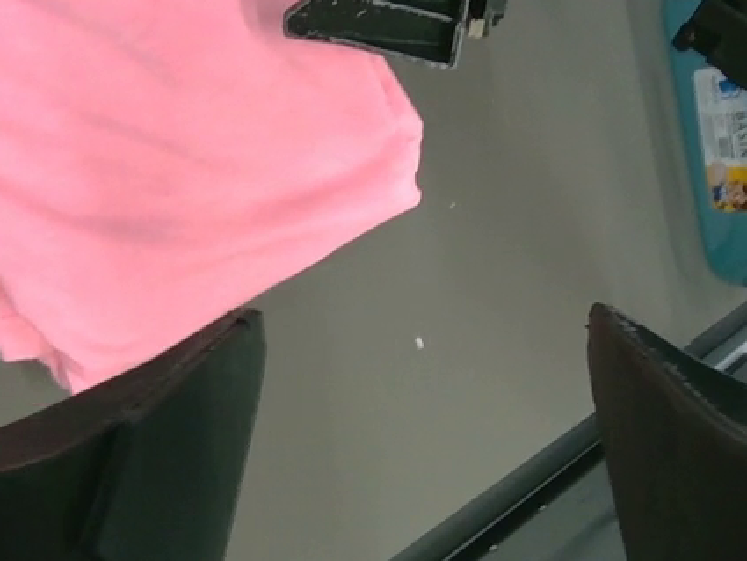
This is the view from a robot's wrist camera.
From the wrist camera, does the cloth at column 79, row 80 show up left or right of the gripper? Answer: Left.
If the hand keeps moving straight where it points, how far until the fingertips are level with the cloth at column 79, row 80? Give it in cm. Answer: 14.1 cm.
